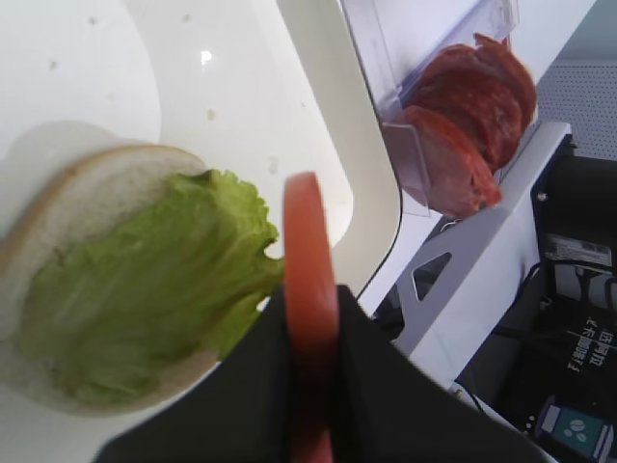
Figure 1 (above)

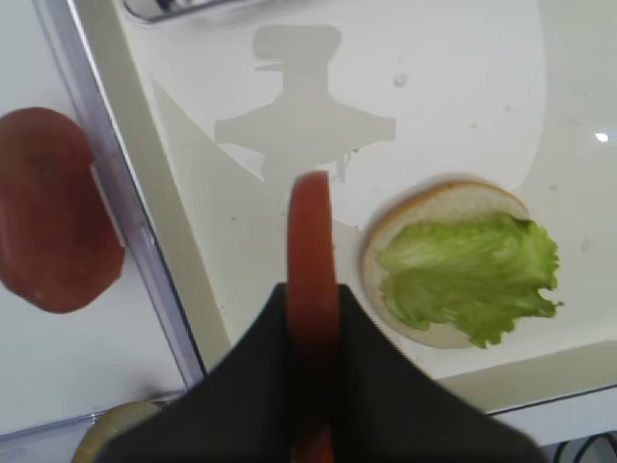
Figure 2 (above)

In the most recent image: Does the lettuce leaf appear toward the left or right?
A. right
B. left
A
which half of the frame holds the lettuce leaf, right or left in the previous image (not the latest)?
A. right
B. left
B
